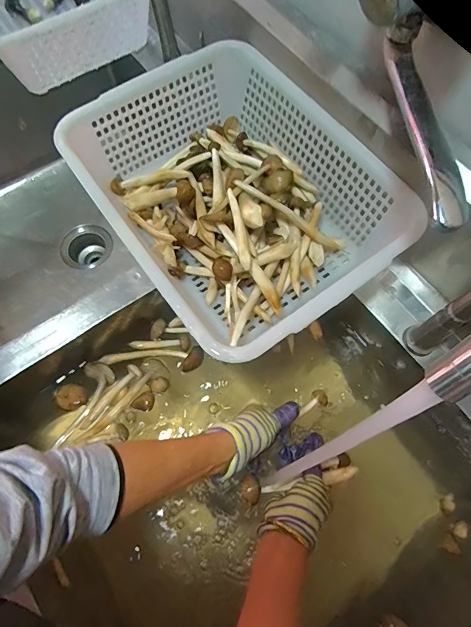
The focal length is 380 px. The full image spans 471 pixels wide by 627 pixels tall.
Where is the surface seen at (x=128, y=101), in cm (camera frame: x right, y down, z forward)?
(-14.0, -27.8, 49.6)

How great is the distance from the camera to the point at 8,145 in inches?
32.05

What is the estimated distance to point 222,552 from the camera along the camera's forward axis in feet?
1.494

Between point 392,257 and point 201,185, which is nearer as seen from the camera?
point 392,257

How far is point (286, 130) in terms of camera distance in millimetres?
530

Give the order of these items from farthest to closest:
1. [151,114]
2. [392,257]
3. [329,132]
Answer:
1. [151,114]
2. [329,132]
3. [392,257]

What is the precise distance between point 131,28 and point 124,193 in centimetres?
30.5

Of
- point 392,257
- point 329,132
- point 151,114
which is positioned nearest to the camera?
point 392,257

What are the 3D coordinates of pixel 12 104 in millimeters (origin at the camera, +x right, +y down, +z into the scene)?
(-438, -411, 742)

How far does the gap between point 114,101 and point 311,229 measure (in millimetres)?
305

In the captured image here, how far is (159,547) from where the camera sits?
0.459 meters

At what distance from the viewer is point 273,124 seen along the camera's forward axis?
54.4cm

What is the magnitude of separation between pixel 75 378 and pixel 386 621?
494mm

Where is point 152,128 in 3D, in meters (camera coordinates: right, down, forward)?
(-0.119, -0.265, 0.540)

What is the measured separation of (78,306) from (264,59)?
411 millimetres

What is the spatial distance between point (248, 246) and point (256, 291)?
0.057 meters

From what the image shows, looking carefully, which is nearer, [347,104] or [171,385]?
[347,104]

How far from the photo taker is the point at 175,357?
21.58 inches

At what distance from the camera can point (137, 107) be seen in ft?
1.662

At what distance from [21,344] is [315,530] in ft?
1.370

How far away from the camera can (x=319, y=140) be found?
0.490 meters

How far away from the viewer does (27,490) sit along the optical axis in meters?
0.275
